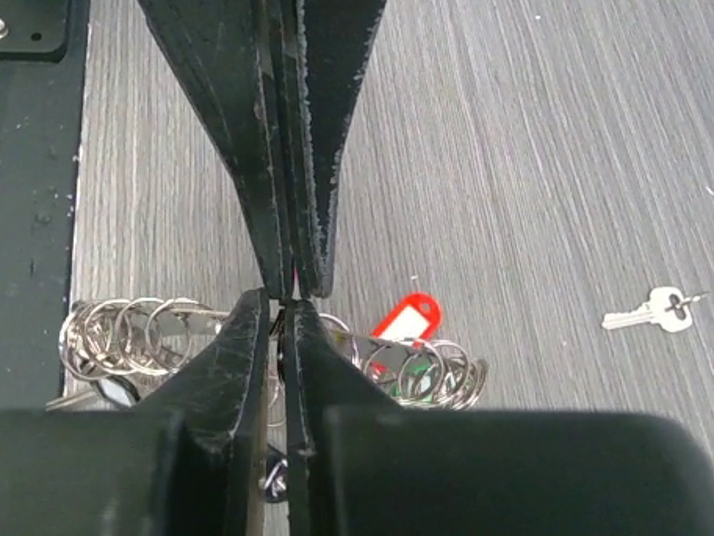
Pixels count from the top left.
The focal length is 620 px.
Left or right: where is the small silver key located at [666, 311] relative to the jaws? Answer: right
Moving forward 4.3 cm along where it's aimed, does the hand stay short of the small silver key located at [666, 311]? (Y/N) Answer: Y
